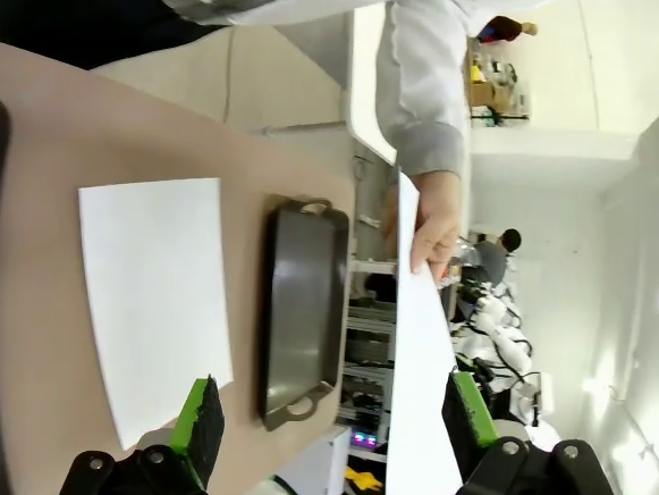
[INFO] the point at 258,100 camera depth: 212cm
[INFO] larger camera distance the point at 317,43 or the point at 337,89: the point at 337,89
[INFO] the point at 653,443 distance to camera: 206cm
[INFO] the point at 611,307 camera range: 397cm
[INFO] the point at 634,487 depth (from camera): 213cm
